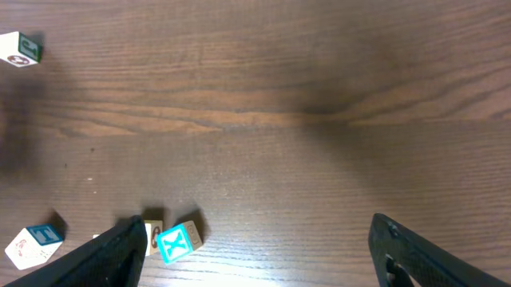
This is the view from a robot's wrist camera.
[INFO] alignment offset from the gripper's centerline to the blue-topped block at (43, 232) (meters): left: 0.231 and down: 0.136
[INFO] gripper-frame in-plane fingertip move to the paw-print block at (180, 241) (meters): left: 0.070 and down: 0.117
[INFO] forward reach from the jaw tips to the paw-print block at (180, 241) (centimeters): 11.2
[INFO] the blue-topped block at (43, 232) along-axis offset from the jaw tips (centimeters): 14.2
